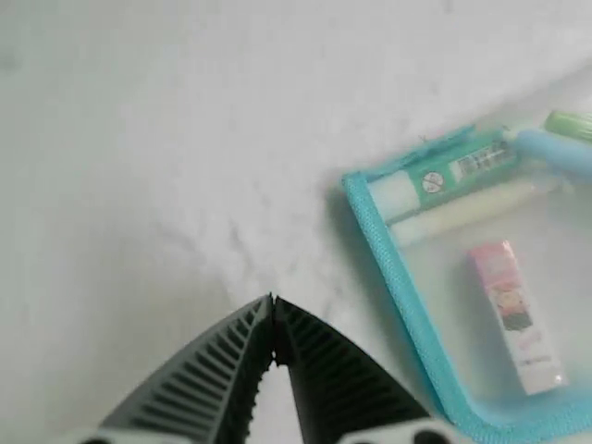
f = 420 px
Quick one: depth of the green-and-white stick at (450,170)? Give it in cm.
19 centimetres
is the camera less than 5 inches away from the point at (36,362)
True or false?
false
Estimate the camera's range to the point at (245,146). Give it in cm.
22 centimetres
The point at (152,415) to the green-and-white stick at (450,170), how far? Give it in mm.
157 millimetres
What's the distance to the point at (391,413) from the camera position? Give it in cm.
9 centimetres
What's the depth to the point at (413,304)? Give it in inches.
6 inches
